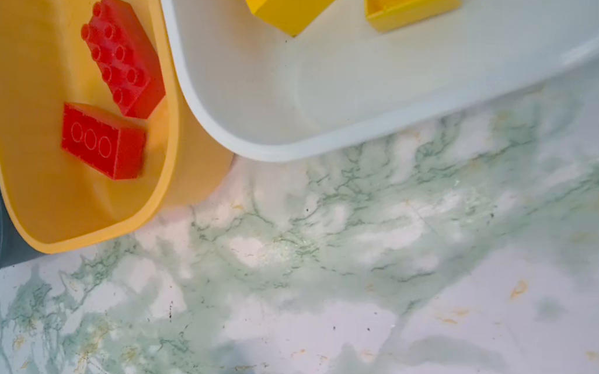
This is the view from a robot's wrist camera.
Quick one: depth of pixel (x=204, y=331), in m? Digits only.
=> 0.24
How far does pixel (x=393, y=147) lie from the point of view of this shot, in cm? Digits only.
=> 19
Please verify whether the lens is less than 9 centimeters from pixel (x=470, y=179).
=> No
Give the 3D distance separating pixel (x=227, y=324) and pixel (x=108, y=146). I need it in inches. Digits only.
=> 5
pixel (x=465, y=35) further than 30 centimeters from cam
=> No
